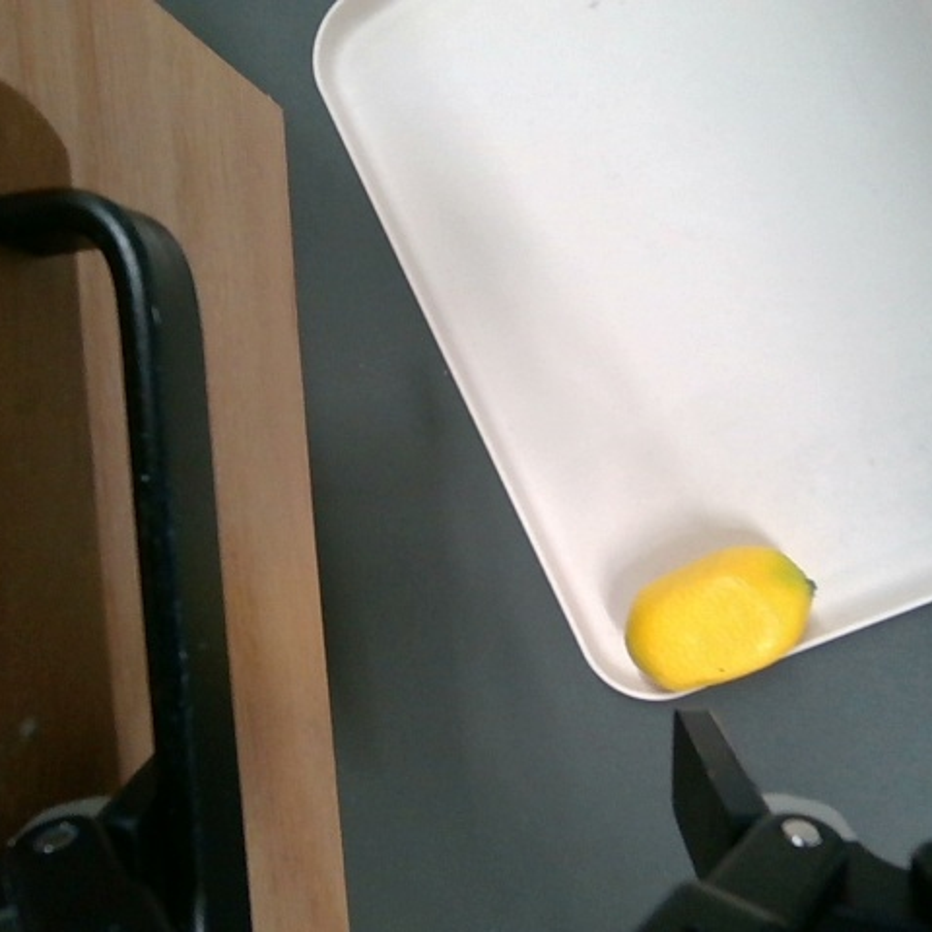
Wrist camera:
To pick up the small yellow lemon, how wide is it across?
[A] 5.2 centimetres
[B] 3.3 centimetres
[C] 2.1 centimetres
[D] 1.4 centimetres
A
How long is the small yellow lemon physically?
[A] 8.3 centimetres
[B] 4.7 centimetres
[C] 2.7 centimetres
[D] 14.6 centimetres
A
